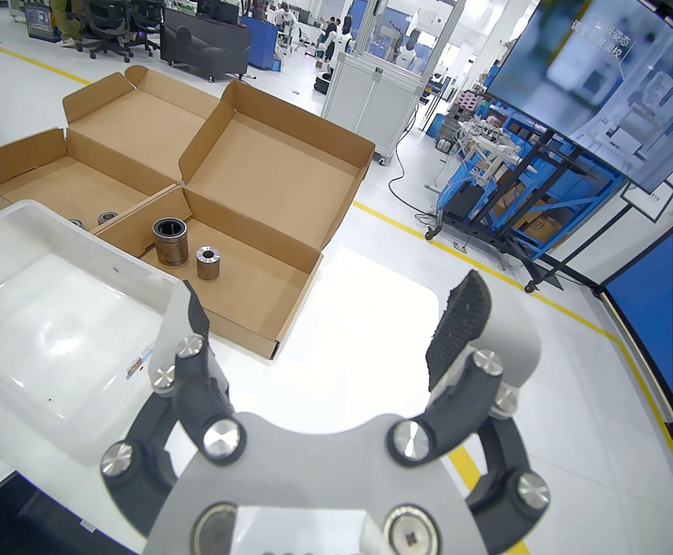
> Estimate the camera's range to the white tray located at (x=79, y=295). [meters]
0.36m from the camera.
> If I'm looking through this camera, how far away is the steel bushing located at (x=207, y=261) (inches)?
Maybe 16in.
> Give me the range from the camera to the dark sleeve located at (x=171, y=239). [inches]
The dark sleeve located at (x=171, y=239) sits about 16in away.
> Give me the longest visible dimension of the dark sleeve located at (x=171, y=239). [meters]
Around 0.08m long.
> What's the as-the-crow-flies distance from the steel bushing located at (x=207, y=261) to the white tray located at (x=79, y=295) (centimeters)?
It comes to 19cm.
